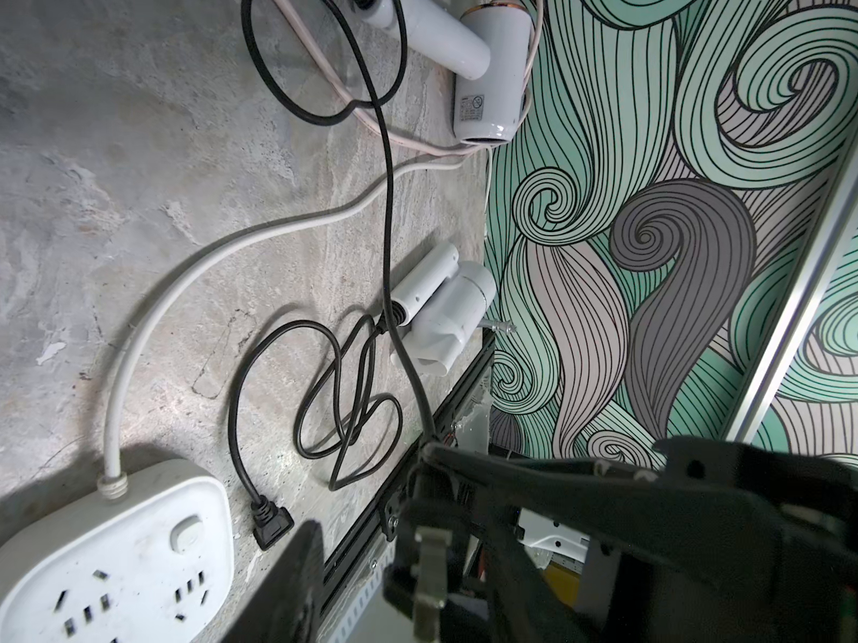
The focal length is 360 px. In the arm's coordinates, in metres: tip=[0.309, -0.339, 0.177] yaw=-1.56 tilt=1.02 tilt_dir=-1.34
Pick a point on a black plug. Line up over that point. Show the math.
Black plug: pixel (424, 546)
Spot straight below the gripper: (131, 391)
Offset right in the picture ≈ 0.000 m
Offset up in the picture ≈ -0.002 m
Picture right, in the arm's axes = (cos(yaw), sin(yaw)) = (cos(-1.56), sin(-1.56)) = (0.011, -1.000)
Picture up, in the arm's axes = (-sin(yaw), cos(yaw)) = (1.000, 0.011)
Move = offset right · picture right + offset up · picture up = 0.000 · (0.011, -1.000) + (-0.002) · (1.000, 0.011) = (-0.002, 0.000) m
New position = tip + move = (0.309, -0.339) + (-0.002, 0.000) = (0.307, -0.339) m
Length of the move = √((-0.002)² + 0.000²) = 0.002 m
Lined up before moving (within 0.02 m)? 0.002 < 0.02, so yes
